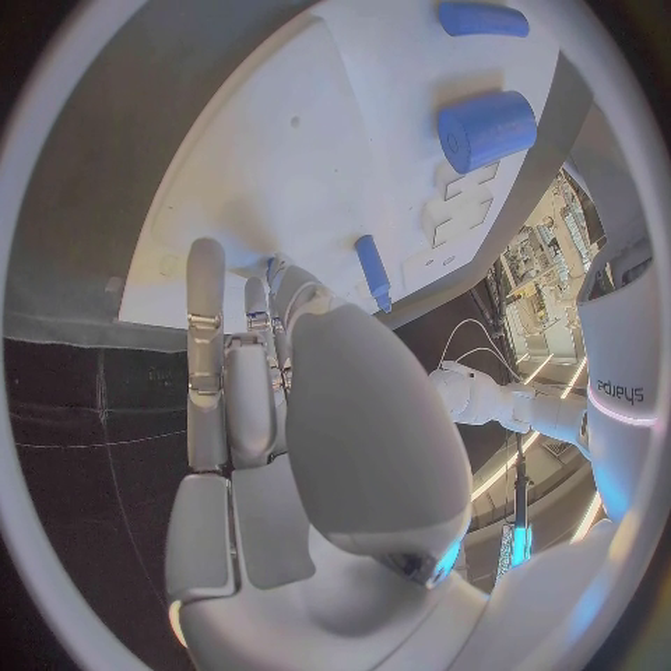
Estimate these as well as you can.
Would you say the spot at pixel 396,229 or the spot at pixel 450,312 is farther from the camera?
a) the spot at pixel 450,312
b) the spot at pixel 396,229
Answer: a
camera to the spot at pixel 333,221 distance pls
a) 8 cm
b) 13 cm
c) 21 cm
d) 5 cm
Answer: b
What's the depth of the spot at pixel 175,312 in this frame?
a) 4 cm
b) 15 cm
c) 8 cm
d) 2 cm
Answer: b
depth check: the spot at pixel 436,295 vs the spot at pixel 482,236, which is farther
a) the spot at pixel 482,236
b) the spot at pixel 436,295
Answer: b
What's the 3D distance the spot at pixel 396,229 to the spot at pixel 359,277?
a) 4 cm
b) 2 cm
c) 7 cm
Answer: c
What's the depth of the spot at pixel 359,277 in this frame?
a) 14 cm
b) 63 cm
c) 38 cm
d) 23 cm
Answer: d
